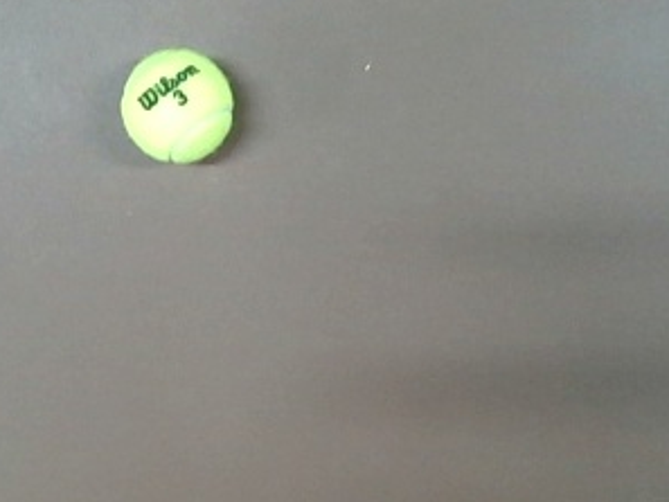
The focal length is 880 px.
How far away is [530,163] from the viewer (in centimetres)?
59.8

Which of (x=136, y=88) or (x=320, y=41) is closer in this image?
(x=136, y=88)

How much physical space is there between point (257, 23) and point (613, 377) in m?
0.339

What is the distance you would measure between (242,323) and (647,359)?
11.02 inches

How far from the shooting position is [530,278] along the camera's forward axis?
1.991ft

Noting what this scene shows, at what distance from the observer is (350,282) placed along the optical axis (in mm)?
602

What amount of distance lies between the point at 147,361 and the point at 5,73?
21.5 cm

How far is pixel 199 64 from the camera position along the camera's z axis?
534mm

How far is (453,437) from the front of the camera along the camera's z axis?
0.618 m

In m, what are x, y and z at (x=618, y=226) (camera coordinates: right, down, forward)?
(0.187, -0.015, 0.605)

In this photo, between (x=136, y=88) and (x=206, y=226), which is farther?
(x=206, y=226)

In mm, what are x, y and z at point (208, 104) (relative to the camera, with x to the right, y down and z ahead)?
(-76, -87, 531)

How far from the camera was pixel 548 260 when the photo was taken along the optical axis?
606 mm

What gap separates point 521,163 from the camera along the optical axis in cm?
59.7

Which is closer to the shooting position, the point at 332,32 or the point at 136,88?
the point at 136,88

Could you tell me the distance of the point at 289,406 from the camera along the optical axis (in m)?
0.611

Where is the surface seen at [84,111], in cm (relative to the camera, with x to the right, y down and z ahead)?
(-16.6, -9.2, 58.1)

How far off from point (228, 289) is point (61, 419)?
15.5 centimetres

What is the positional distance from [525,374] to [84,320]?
12.20 inches

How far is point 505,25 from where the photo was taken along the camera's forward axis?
586 millimetres

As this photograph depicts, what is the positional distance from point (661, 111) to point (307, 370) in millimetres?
286
